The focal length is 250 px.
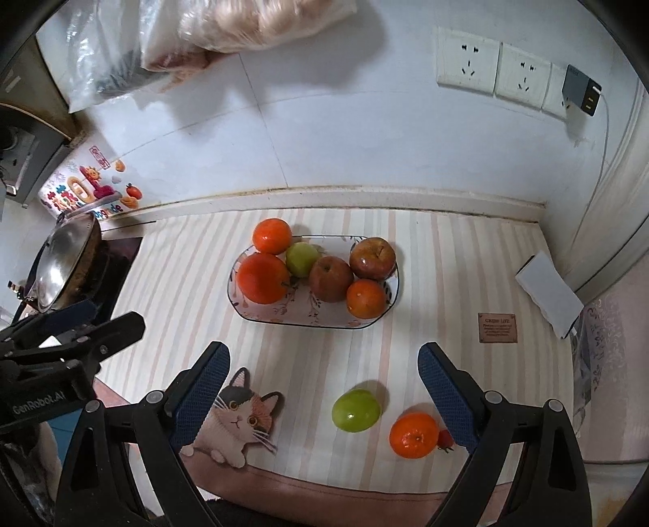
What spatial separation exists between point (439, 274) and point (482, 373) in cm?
17.5

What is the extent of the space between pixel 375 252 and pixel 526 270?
288mm

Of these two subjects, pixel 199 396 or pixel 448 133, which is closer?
pixel 199 396

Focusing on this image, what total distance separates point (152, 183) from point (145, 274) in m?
0.23

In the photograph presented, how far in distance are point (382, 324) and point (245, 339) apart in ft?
0.71

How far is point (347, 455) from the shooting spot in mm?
272

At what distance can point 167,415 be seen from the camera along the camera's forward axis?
0.201 ft

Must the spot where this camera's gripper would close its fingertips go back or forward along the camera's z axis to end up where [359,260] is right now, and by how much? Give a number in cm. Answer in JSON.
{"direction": "forward", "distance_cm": 21.4}

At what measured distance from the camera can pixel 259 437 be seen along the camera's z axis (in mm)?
299

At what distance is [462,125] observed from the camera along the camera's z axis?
0.29m

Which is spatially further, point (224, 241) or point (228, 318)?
point (224, 241)

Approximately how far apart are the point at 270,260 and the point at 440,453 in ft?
1.21

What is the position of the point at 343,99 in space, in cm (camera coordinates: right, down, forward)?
(2.9, -25.3, 29.6)

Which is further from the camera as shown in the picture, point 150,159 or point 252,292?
point 150,159

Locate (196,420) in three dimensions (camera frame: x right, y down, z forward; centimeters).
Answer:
(-4.7, 5.4, 7.2)

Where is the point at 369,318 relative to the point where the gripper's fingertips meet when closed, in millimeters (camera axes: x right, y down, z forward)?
(60, 20, 195)

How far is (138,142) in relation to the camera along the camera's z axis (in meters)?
0.37

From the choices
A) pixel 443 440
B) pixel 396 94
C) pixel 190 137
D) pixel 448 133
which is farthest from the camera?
pixel 190 137

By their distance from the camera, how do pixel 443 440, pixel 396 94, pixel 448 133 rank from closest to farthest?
pixel 443 440 → pixel 396 94 → pixel 448 133

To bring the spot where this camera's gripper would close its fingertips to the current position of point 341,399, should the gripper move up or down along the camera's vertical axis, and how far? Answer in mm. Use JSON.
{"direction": "down", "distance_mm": 115}

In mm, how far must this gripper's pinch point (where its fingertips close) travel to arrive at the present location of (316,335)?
244

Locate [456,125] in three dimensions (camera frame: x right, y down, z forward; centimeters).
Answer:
(20.2, -22.7, 29.1)

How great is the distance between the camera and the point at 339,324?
348 mm

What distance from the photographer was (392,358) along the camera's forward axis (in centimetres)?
33.1

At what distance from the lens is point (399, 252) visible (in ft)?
1.35

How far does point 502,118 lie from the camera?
24.8 cm

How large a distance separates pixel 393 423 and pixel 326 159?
42.5 cm
